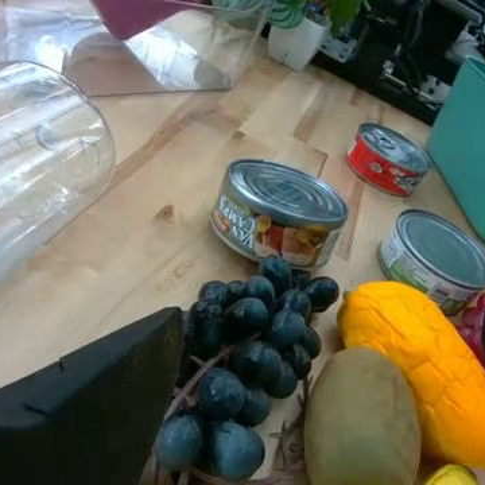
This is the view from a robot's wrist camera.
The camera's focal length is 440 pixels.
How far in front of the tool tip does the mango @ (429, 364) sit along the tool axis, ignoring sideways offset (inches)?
3.3
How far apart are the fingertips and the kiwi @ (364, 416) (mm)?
82
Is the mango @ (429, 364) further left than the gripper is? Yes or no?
No
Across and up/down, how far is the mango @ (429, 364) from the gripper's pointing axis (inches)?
2.1 to the right, then 2.8 down
